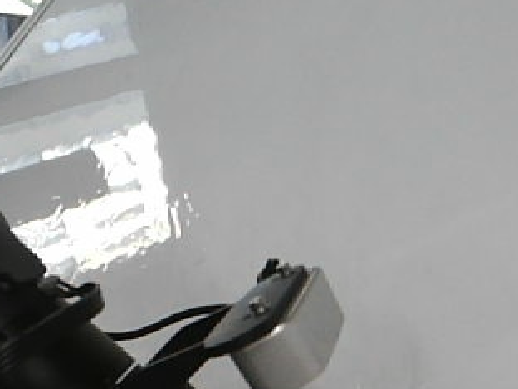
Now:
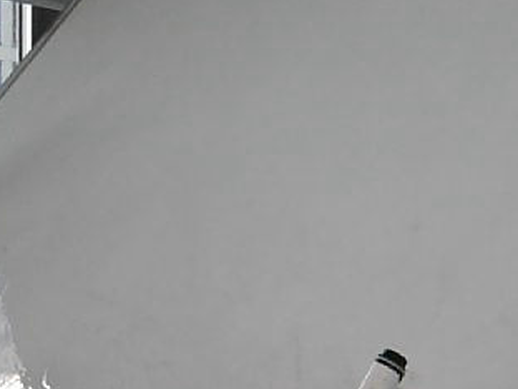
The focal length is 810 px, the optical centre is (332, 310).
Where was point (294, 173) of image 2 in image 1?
[446, 113]
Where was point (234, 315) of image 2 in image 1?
[347, 298]
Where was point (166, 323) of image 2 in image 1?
hidden
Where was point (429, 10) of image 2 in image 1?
out of view
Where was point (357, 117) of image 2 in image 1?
out of view
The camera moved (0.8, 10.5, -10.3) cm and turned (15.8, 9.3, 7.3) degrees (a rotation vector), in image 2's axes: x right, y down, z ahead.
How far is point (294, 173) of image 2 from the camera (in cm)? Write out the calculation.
Same point in image 1: (446, 113)
Lens distortion: small
Without the rotation = (446, 113) rotated by (-15.8, -9.3, -7.3) degrees = (301, 337)
Shift in y = 337 − 173 = 164 px
Pixels from centre = 337 − 310 = 27 px
Depth = (focal length × move down − pixels from centre × move ahead) / shift = (810 × 10.5 − 27 × (-10.3)) / 164 = (8505 − (-278.1)) / 164 = 8783.1 / 164 = 53.6 cm
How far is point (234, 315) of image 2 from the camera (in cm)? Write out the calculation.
Same point in image 1: (347, 298)
Lens distortion: small
Without the rotation = (347, 298) rotated by (-15.8, -9.3, -7.3) degrees = (225, 534)
Shift in y = 534 − 315 = 219 px
Pixels from centre = 534 − 310 = 224 px
Depth = (focal length × move down − pixels from centre × move ahead) / shift = (810 × 10.5 − 224 × (-10.3)) / 219 = (8505 − (-2307.2)) / 219 = 10812.2 / 219 = 49.4 cm
